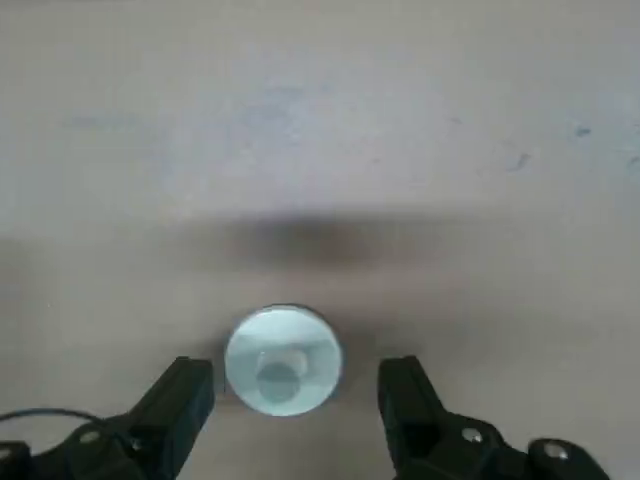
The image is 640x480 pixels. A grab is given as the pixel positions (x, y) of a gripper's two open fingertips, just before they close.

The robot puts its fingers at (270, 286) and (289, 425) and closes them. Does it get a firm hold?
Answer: Yes

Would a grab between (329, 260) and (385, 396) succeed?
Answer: No

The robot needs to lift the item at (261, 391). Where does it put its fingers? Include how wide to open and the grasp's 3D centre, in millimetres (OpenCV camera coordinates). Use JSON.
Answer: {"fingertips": [[246, 426], [318, 286]], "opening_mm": 88, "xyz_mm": [-22, 61, 207]}

